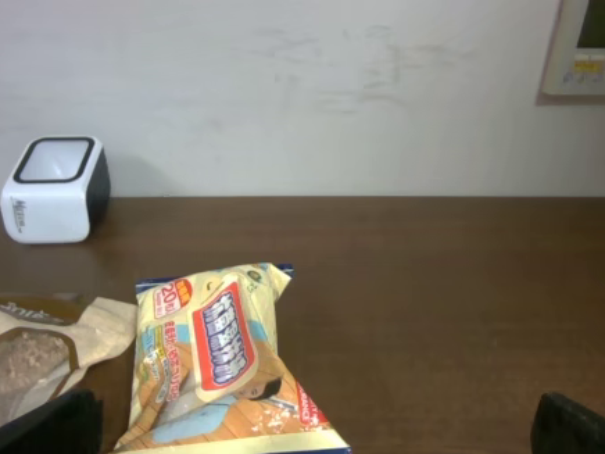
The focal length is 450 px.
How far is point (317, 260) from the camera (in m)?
0.487
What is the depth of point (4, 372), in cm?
29.4
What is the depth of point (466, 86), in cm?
58.5
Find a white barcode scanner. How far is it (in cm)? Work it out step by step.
Position in the image: (56, 193)
Edge pixels: (3, 189), (110, 189)
Apparent size = 110 - 3 = 107 px
Real size ≈ 11.7 cm
Depth = focal length · real size / apparent size = 450 · 11.7 / 107 = 49.2 cm
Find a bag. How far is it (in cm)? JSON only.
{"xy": [228, 429], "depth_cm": 23.3}
